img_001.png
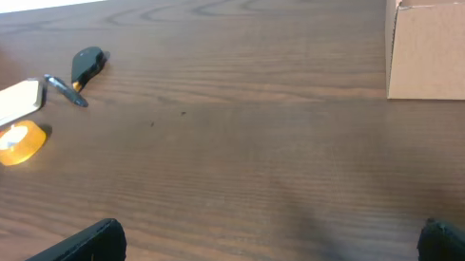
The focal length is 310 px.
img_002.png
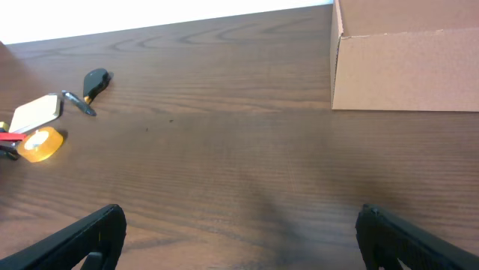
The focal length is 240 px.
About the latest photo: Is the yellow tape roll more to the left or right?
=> left
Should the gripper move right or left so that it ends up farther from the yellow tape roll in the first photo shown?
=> right
